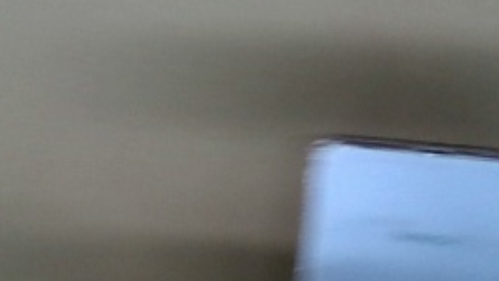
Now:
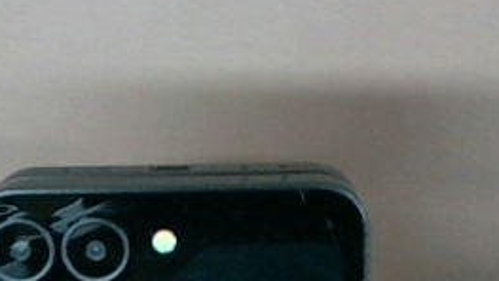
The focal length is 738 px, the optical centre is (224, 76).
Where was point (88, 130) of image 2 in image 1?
out of view
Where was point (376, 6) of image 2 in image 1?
[241, 3]
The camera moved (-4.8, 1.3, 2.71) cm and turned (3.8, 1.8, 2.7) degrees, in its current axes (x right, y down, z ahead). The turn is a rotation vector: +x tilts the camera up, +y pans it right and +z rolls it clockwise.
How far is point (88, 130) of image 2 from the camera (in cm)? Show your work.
Same point in image 1: out of view, so can't triangulate
Estimated depth ≈ 22.8 cm
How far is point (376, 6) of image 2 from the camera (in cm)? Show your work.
Same point in image 1: (241, 3)
Lens distortion: small
Without the rotation = (241, 3) rotated by (-3.8, -1.8, -2.7) degrees = (215, 52)
Disparity in x = 215 - 376 = -161 px
Pixels from centre = 215 - 224 = -9 px
Depth = (focal length · move right - pixels from centre · move ahead) / disparity = (738 · (-4.8) - (-9) · 2.71) / (-161) = (-3542.4 - (-24.39)) / (-161) = -3518.01 / (-161) = 21.9 cm
